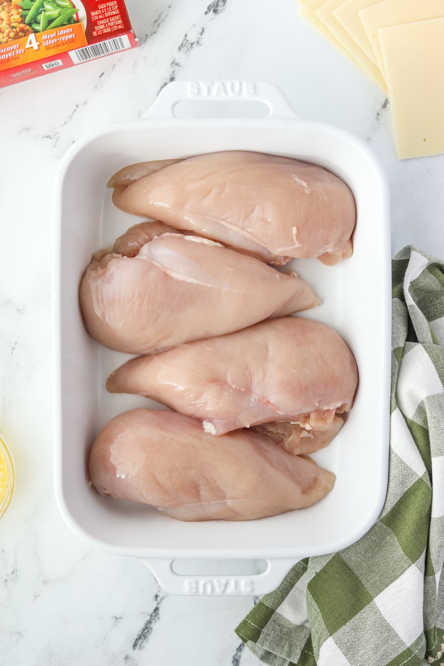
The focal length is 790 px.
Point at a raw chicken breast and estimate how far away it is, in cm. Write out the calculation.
Position in the image: (250, 377)
Opposite edges: (106, 383), (356, 373)
Span in pixels = sqrt((356 - 106)**2 + (383 - 373)**2) = 250 px
Physical span ~ 17.3 cm
Depth = focal length * physical span / span in pixels = 790 * 17.3 / 250 = 54.7 cm
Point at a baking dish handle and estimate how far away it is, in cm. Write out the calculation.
Position in the image: (219, 581)
Opposite edges: (156, 579), (283, 578)
Span in pixels = sqrt((283 - 156)**2 + (579 - 578)**2) = 127 px
Physical span ~ 8.3 cm
Depth = focal length * physical span / span in pixels = 790 * 8.3 / 127 = 51.6 cm
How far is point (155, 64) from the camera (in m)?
0.61
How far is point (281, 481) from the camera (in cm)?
54.4
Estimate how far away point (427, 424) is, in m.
0.54
